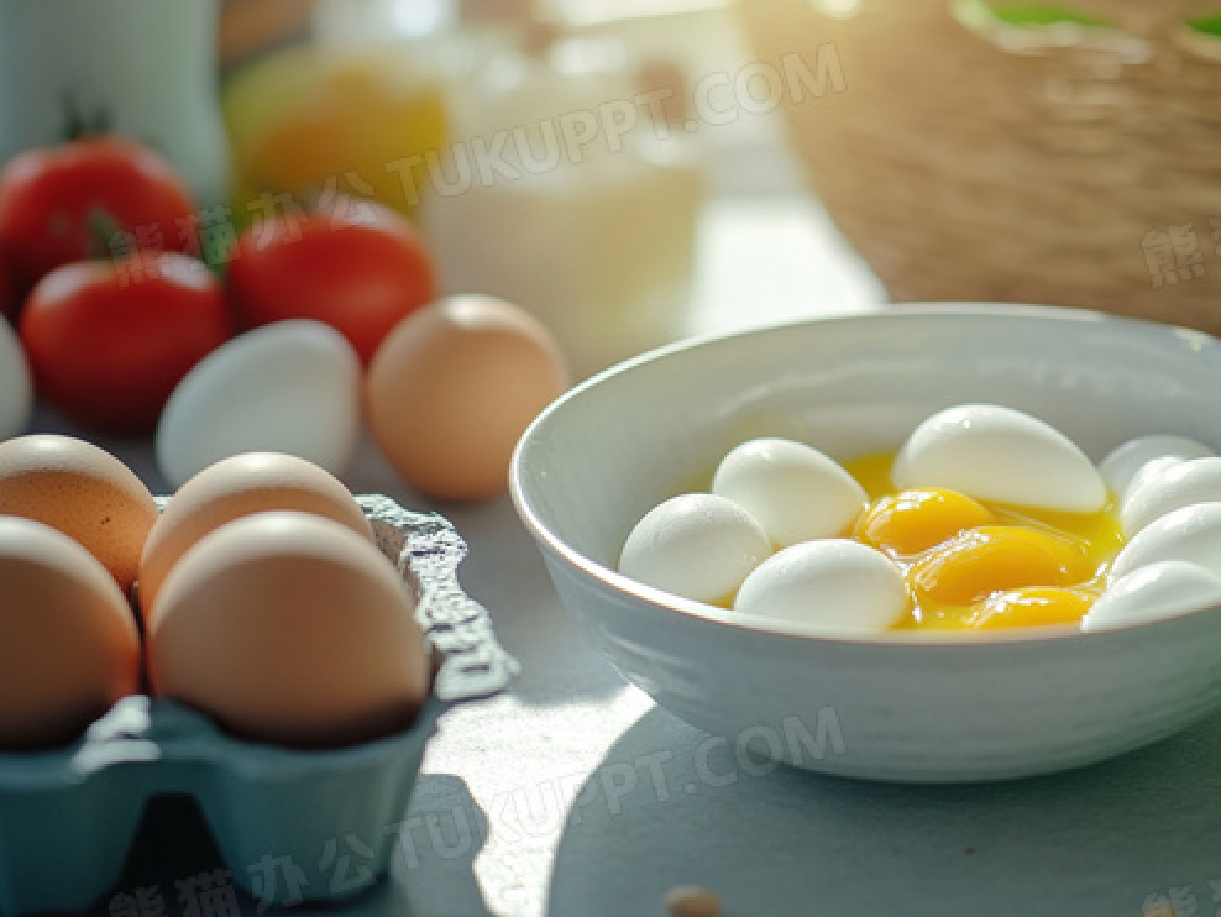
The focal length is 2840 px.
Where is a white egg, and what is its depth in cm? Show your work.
Pixel: (265, 401)
Edge pixels: (154, 436), (359, 371)
Apparent size = sqrt((359 - 154)^2 + (436 - 371)^2) = 215 px
Physical size ≈ 5.4 cm
Depth = focal length * physical size / apparent size = 2840 * 5.4 / 215 = 71.3 cm
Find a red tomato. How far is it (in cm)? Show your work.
Pixel: (332, 270)
Edge pixels: (228, 268), (433, 273)
Apparent size = sqrt((433 - 228)^2 + (273 - 268)^2) = 205 px
Physical size ≈ 5.6 cm
Depth = focal length * physical size / apparent size = 2840 * 5.6 / 205 = 77.6 cm
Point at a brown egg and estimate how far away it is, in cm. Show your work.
Pixel: (290, 633)
Edge pixels: (159, 596), (426, 673)
Apparent size = sqrt((426 - 159)^2 + (673 - 596)^2) = 278 px
Physical size ≈ 5.2 cm
Depth = focal length * physical size / apparent size = 2840 * 5.2 / 278 = 53.1 cm
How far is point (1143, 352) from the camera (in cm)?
68.3
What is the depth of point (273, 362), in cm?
71.5
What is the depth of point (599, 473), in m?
0.635
